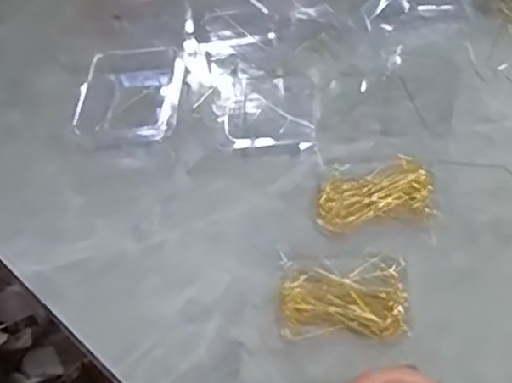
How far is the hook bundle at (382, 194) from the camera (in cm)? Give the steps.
Opposite edges: (315, 204), (433, 184)
Physical span ~ 7.3 cm
Span in the image = sqrt((433 - 315)**2 + (204 - 184)**2) = 120 px
Focal length ~ 650 px
Depth = focal length * physical span / span in the image = 650 * 7.3 / 120 = 39.5 cm
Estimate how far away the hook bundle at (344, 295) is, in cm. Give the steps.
Opposite edges: (278, 297), (408, 297)
Physical span ~ 7.3 cm
Span in the image = 408 - 278 = 130 px
Depth = focal length * physical span / span in the image = 650 * 7.3 / 130 = 36.5 cm
